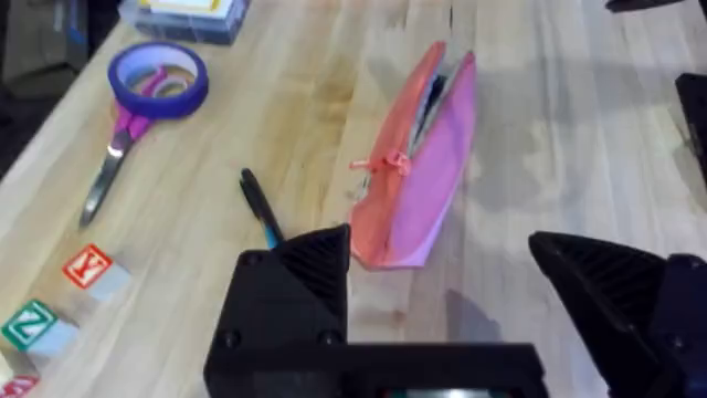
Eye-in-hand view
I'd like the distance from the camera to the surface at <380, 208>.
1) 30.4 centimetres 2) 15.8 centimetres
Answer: 1)
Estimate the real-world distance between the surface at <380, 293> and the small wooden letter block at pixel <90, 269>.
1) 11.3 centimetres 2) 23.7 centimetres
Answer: 2)
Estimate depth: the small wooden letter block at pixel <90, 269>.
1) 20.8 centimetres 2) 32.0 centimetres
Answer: 2)
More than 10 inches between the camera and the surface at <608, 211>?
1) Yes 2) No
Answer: 1)
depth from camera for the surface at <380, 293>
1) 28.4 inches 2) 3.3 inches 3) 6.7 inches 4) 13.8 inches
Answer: 4)
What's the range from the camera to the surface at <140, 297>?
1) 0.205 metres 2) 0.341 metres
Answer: 2)
